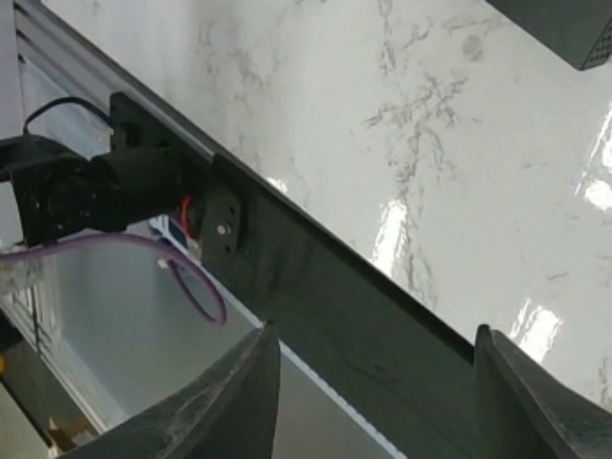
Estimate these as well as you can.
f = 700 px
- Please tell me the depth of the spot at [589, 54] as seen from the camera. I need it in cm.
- around 28.4 cm
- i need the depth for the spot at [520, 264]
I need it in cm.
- around 37.6 cm
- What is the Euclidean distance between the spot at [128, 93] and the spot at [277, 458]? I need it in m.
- around 0.363 m
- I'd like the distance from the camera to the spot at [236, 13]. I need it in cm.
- around 50.0 cm
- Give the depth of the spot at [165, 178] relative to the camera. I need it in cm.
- around 58.9 cm
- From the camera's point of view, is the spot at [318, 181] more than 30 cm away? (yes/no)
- yes
